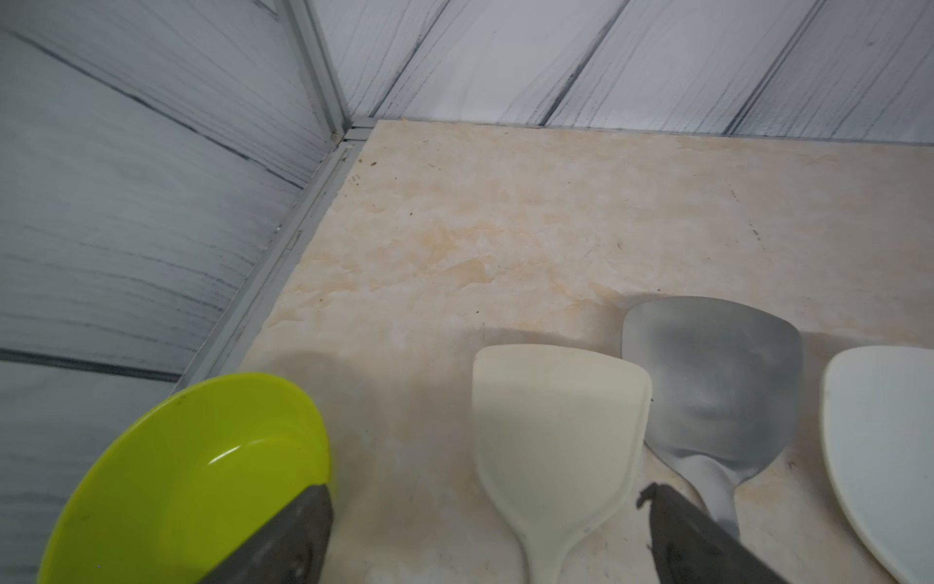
How far should you strafe to line up with the spatula at 559,400? (in cm) Round it.
right 4 cm

would 10 cm of forward travel leave the gripper short of the spatula at 559,400
no

